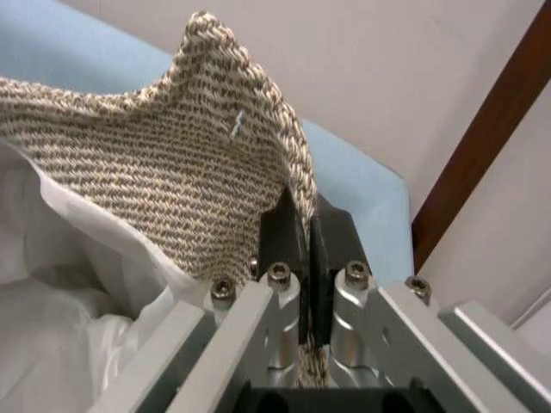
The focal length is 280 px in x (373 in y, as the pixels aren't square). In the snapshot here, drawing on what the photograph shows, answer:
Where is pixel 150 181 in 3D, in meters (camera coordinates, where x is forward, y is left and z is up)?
(0.156, 0.068, 0.011)

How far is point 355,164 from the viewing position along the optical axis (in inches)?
19.86

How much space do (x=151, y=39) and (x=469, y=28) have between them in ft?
1.89

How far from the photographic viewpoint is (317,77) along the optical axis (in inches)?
20.88

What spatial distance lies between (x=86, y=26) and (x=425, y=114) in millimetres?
629

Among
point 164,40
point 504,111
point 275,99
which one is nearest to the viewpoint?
point 275,99

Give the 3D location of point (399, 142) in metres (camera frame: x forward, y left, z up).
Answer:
(0.546, -0.250, 0.097)

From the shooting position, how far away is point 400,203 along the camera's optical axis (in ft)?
1.64

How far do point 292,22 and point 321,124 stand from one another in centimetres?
15.2

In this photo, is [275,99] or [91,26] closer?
[275,99]

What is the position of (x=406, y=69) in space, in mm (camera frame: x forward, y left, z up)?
(494, -238, 185)

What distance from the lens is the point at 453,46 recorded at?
465mm

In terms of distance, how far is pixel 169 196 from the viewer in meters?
0.16

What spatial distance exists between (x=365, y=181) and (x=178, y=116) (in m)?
0.41

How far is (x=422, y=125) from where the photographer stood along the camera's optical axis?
526 mm

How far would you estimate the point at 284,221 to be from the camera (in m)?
0.12

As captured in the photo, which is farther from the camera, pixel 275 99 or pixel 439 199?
pixel 439 199

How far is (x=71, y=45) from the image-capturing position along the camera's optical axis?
47.7cm

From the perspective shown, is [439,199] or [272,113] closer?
[272,113]

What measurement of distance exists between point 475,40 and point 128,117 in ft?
1.78

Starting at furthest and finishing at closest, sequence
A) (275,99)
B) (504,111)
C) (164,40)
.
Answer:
1. (164,40)
2. (504,111)
3. (275,99)

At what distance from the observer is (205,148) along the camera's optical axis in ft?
0.50

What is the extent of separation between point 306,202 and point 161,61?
47.6cm
